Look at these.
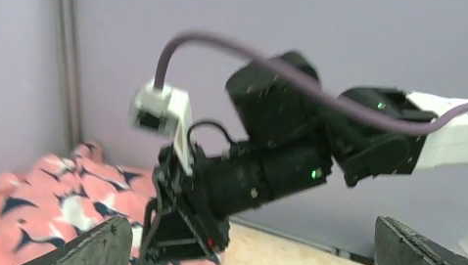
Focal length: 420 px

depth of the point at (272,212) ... 37.1 inches
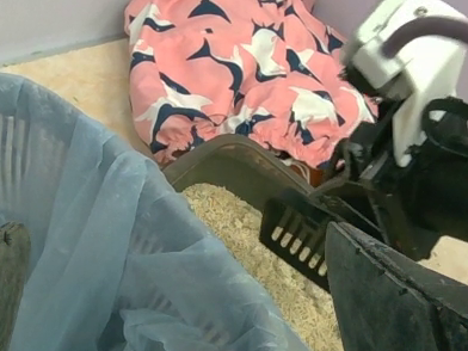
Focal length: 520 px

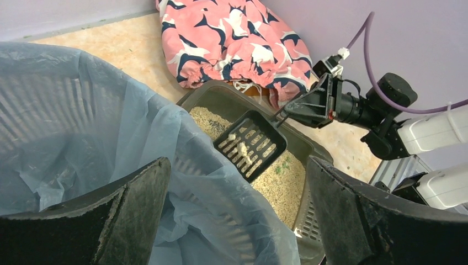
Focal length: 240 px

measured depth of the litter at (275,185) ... 19.6 inches
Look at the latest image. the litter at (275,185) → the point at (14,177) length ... 16.0 inches
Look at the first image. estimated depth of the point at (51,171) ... 30.9 inches
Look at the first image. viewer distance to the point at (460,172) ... 30.1 inches
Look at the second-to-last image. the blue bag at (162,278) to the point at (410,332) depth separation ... 5.1 inches
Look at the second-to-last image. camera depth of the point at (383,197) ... 11.2 inches
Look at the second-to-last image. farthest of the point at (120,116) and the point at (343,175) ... the point at (120,116)
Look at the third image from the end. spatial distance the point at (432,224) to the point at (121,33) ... 28.9 inches
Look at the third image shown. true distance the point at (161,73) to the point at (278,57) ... 11.9 inches
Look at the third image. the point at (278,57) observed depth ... 24.9 inches
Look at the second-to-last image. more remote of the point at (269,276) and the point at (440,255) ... the point at (440,255)
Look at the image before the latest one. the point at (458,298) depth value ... 3.7 inches
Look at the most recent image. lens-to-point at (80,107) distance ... 7.1 inches
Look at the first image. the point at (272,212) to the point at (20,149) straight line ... 21.4 inches
